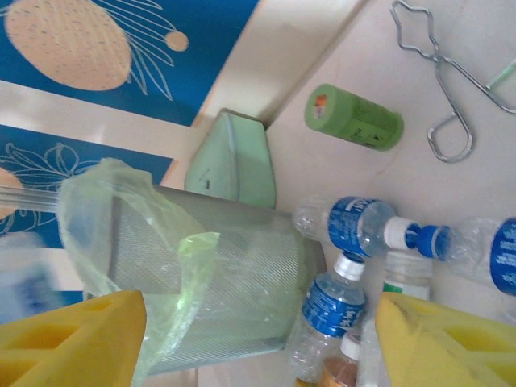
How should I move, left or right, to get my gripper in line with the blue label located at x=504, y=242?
Right.
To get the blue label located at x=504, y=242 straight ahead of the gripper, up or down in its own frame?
Down.
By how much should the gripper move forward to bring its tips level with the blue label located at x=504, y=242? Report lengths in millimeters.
~110 millimeters.
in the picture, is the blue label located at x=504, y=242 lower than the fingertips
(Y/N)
N.
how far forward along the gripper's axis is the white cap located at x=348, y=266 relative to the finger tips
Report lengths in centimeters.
~20.7 centimeters.
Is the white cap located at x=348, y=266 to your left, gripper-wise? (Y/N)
N.
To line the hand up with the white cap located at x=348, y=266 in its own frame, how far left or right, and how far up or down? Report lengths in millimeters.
Right by 98 millimeters, down by 156 millimeters.
